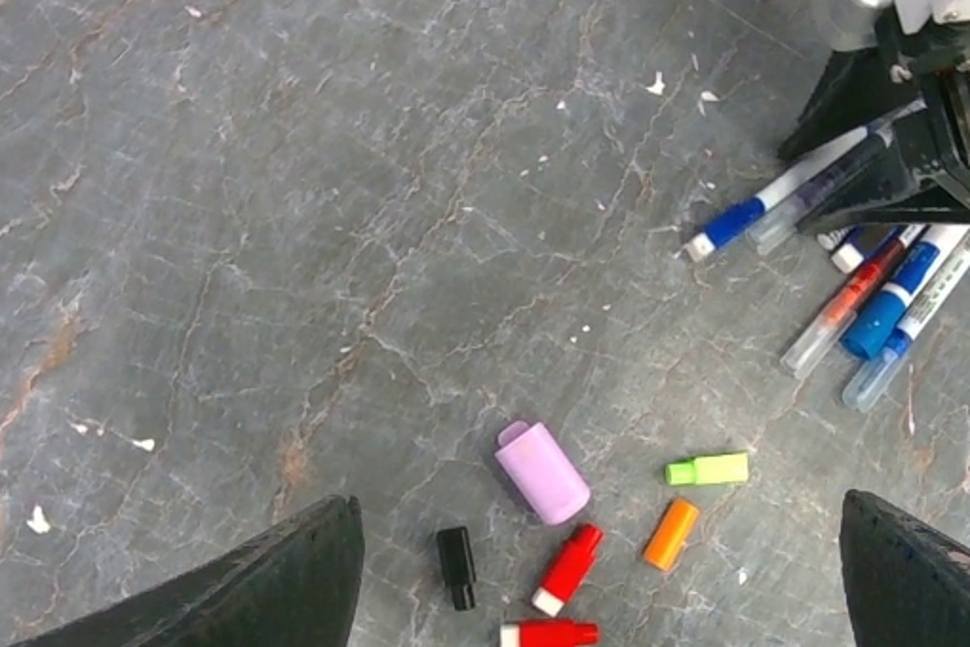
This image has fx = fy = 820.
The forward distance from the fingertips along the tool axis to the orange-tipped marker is 4.4 inches.
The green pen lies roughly 8.5 inches from the fingertips.
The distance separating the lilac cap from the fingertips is 7.5 inches.
